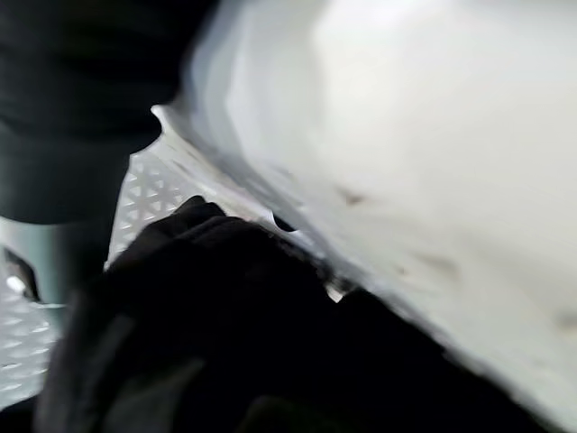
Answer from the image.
The distance from the camera to the point at <77, 161> comes out to 0.06 m.
The vector from the point at <307, 88> to the point at <77, 161> has a length of 0.05 m.
Relative to the camera, the point at <18, 281> sits at a depth of 0.10 m.
Between the point at <234, 131> and the point at <307, 88>, the greater distance from the camera belongs to the point at <234, 131>.
Seen from the camera, the point at <69, 97> lies at a depth of 0.05 m.
The point at <18, 281> and the point at <69, 97> sit about 0.08 m from each other.
